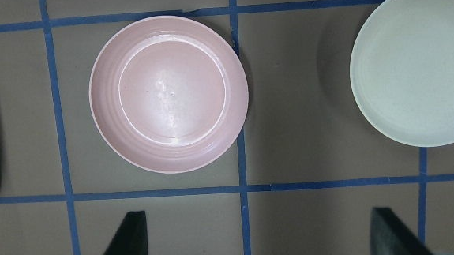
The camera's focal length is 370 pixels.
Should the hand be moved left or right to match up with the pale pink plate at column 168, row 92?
left

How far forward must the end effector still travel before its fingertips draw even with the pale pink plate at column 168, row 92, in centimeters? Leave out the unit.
33

